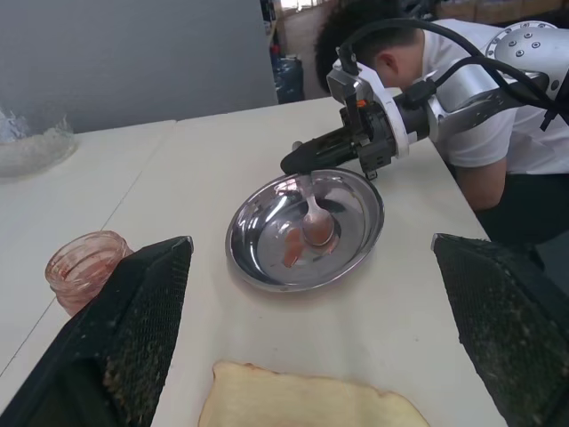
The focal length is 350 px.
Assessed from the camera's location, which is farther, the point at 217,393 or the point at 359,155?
the point at 359,155

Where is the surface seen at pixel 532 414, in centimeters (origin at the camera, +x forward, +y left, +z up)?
(6.2, -4.5, -3.6)

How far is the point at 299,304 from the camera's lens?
0.273m

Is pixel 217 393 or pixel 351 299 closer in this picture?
pixel 217 393

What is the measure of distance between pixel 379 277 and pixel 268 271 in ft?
0.296

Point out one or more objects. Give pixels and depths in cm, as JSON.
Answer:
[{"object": "white shirt", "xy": [498, 133], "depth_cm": 50.5}, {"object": "spoon", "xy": [314, 217], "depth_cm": 32.6}]

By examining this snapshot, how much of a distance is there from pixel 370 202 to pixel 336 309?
0.107m

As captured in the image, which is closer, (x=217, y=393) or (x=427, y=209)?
(x=217, y=393)

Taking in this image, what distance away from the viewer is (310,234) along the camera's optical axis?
32.3 centimetres

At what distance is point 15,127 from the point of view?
655 mm

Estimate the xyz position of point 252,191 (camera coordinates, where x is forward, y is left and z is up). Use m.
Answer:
(0.398, 0.036, 0.027)

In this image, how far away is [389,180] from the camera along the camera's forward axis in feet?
1.220

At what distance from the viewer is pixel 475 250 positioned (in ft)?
0.264

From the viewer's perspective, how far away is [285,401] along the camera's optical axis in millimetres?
212

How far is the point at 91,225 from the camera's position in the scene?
1.359ft

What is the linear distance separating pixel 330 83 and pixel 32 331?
13.75 inches

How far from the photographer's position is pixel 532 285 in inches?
2.54

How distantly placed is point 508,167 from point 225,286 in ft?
2.317
